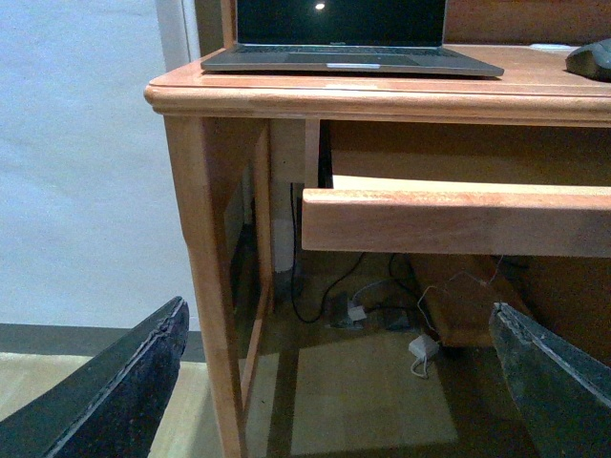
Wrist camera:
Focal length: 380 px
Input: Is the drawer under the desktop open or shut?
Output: The drawer is pulled open.
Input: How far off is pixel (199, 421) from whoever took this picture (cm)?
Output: 81.8 centimeters
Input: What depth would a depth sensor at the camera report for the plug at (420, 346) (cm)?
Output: 97.8 centimeters
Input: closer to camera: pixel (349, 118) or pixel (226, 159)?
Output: Pixel (349, 118)
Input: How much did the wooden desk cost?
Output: Can't tell from the photo.
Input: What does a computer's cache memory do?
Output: It keeps frequently used data close to the processor so it can be reached quickly.
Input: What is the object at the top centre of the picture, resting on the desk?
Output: It is a laptop.
